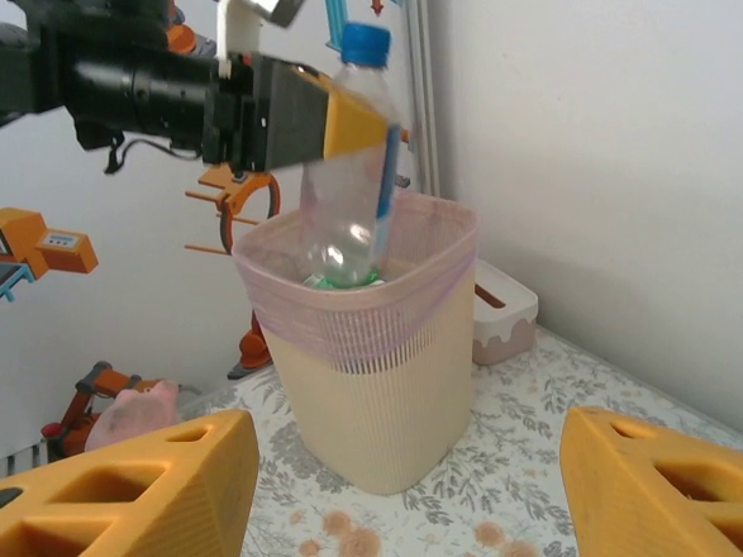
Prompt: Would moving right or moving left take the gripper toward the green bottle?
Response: Left.

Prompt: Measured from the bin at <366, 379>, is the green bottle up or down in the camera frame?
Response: Up.

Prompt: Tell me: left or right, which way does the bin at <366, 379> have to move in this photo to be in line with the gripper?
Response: Right.

